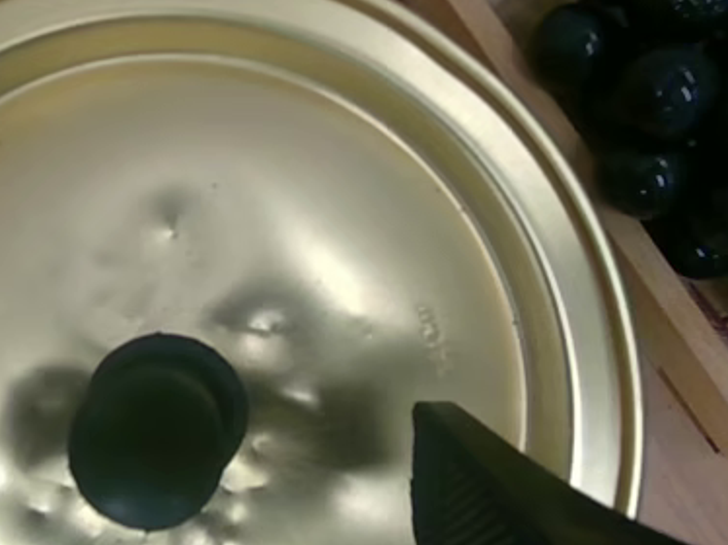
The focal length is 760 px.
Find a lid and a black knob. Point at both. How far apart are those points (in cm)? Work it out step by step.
Lid: pixel (283, 226), depth ≈ 13.9 cm
Black knob: pixel (154, 431), depth ≈ 10.9 cm
Difference across the image ≈ 3.6 cm
Depth difference = 13.9 - 10.9 = 3.0 cm
Straight-line distance = sqrt(difference across the image^2 + depth difference^2) = sqrt(3.6^2 + 3.0^2) = 4.7 cm
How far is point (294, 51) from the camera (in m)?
0.14
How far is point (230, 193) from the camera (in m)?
0.14
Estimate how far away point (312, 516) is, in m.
0.14
